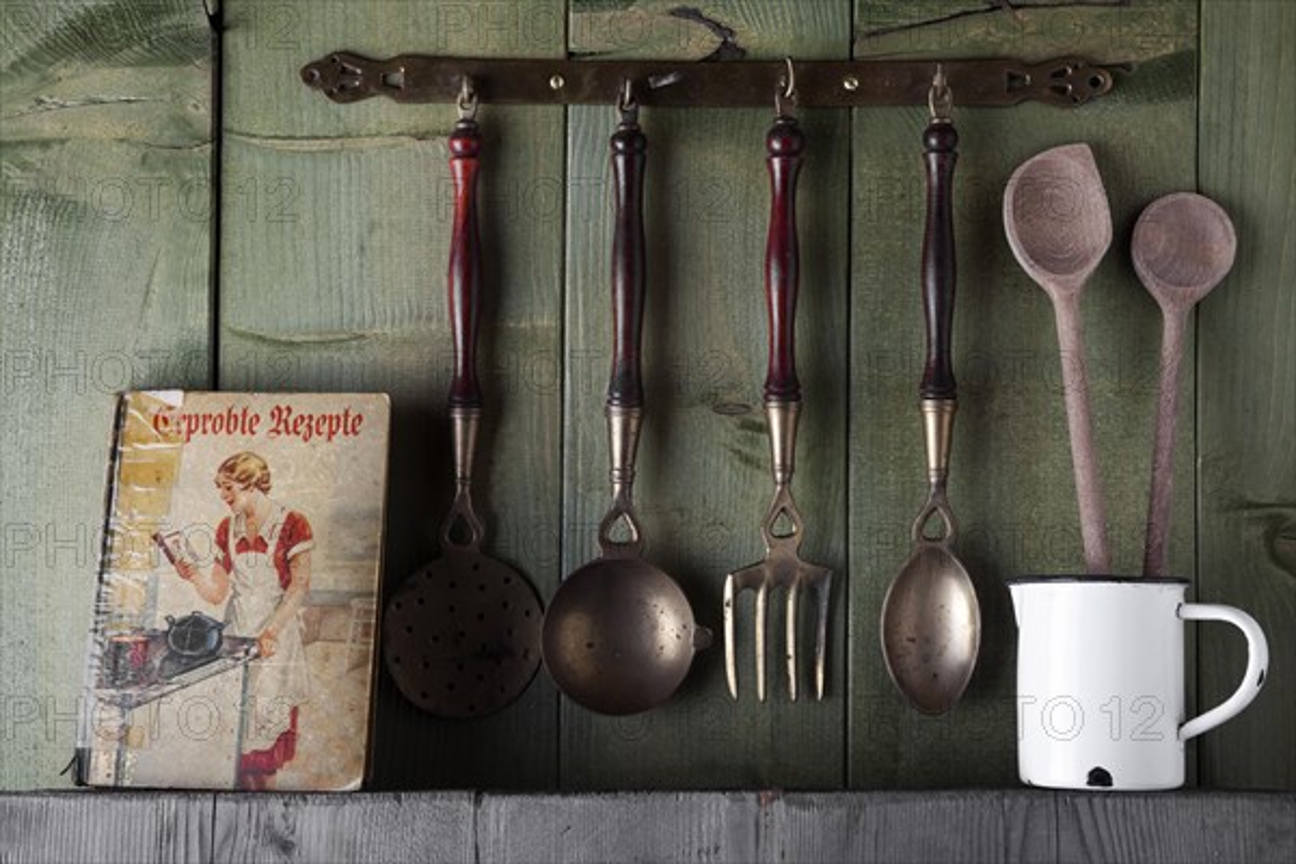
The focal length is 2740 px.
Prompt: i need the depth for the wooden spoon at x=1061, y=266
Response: Roughly 130.1 centimetres

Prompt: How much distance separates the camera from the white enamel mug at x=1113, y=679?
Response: Roughly 121.9 centimetres

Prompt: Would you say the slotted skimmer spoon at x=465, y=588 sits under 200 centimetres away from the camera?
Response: Yep

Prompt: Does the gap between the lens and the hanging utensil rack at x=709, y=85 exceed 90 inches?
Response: Nope

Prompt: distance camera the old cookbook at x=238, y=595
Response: Roughly 126.6 centimetres

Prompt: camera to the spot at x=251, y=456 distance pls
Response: Roughly 128.2 centimetres

